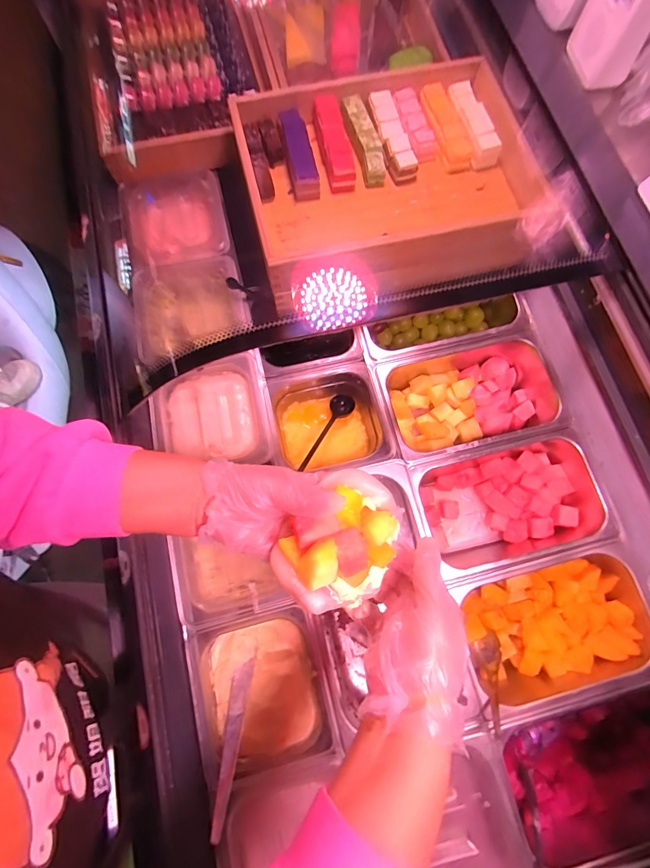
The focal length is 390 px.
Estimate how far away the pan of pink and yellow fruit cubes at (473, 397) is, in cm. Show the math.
Endpoints: (394, 417), (551, 378)
Physical span ≈ 25.5 cm
Apparent span = sqrt((551 - 394)^2 + (417 - 378)^2) = 162 px
Distance from the camera = focal length * physical span / apparent span = 390 * 25.5 / 162 = 61.4 cm
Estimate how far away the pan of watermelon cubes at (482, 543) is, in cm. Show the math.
Endpoints: (428, 525), (594, 481)
Physical span ≈ 25.6 cm
Apparent span = sqrt((594 - 428)^2 + (525 - 481)^2) = 172 px
Distance from the camera = focal length * physical span / apparent span = 390 * 25.6 / 172 = 58.0 cm
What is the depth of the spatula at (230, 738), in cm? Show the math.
Endpoints: (245, 661), (212, 844)
Physical span ≈ 22.1 cm
Apparent span = sqrt((245 - 212)^2 + (844 - 661)^2) = 186 px
Distance from the camera = focal length * physical span / apparent span = 390 * 22.1 / 186 = 46.3 cm
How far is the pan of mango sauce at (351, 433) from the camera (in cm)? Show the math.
Endpoints: (276, 456), (394, 440)
Physical span ≈ 18.4 cm
Apparent span = sqrt((394 - 276)^2 + (456 - 440)^2) = 119 px
Distance from the camera = focal length * physical span / apparent span = 390 * 18.4 / 119 = 60.3 cm
